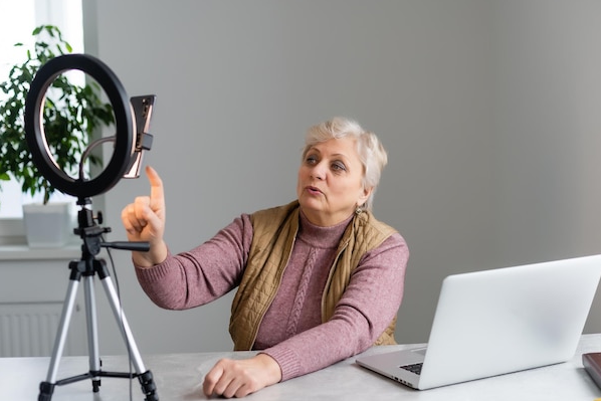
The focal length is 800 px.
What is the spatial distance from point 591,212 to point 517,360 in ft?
3.01

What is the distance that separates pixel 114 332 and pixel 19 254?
496 millimetres

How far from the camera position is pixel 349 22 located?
3.25m

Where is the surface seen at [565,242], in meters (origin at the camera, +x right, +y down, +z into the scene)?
(0.85, 0.14, 2.55)

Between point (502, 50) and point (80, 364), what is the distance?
2115mm

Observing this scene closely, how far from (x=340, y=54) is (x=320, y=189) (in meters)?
1.23

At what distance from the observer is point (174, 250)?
329 centimetres

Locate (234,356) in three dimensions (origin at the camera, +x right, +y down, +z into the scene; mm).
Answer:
(-149, 353, 1801)

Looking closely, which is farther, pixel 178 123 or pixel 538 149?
pixel 178 123

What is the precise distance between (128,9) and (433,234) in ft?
5.10

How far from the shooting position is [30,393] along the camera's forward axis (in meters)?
1.57

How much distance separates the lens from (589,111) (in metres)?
2.40

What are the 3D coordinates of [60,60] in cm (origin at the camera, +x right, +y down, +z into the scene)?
(-41, -24, 137)

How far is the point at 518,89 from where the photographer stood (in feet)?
9.72

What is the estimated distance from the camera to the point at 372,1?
10.7 feet

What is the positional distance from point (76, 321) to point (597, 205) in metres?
2.09

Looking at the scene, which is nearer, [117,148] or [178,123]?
[117,148]

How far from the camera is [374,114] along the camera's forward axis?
329cm

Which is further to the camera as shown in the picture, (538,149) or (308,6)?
(308,6)

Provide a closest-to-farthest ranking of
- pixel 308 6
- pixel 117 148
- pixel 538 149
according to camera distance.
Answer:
pixel 117 148, pixel 538 149, pixel 308 6

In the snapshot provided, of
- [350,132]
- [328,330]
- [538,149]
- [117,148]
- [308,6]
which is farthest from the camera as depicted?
[308,6]

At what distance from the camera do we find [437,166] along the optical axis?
3313mm

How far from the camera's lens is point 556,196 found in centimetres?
261
